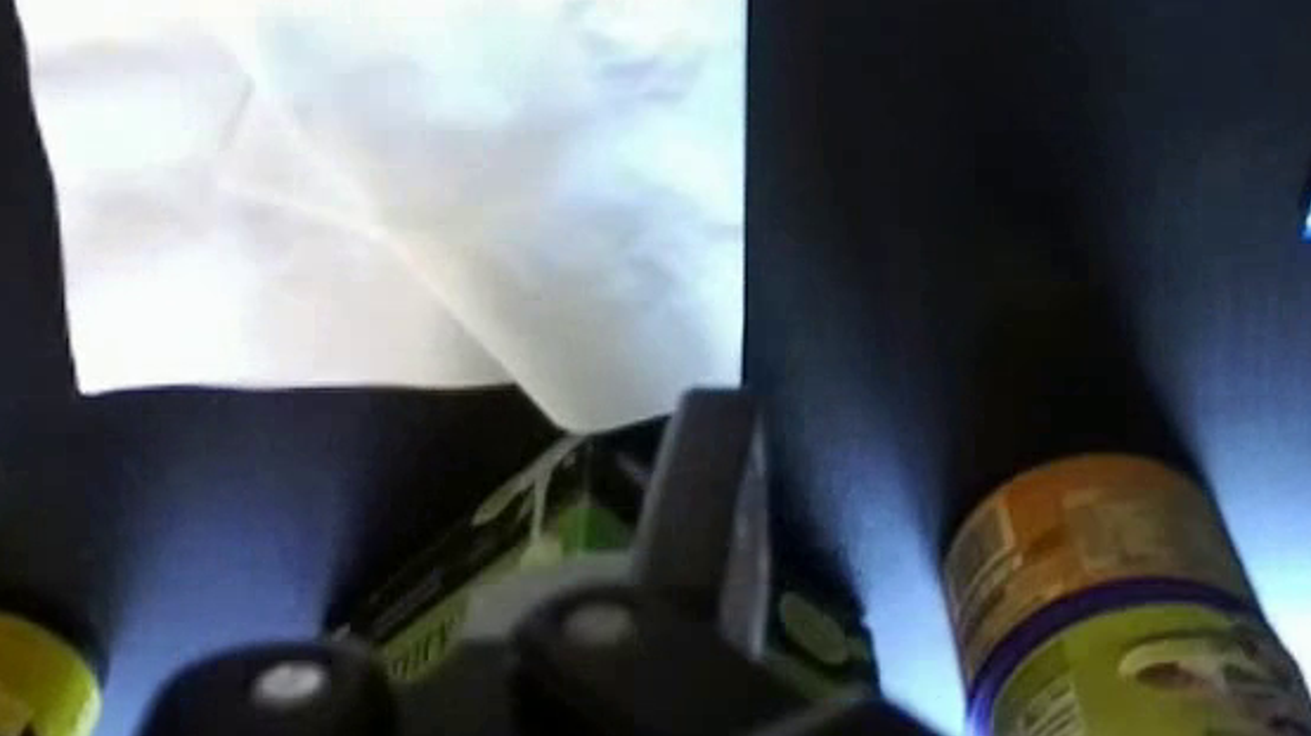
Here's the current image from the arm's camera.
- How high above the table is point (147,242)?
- about 0 mm
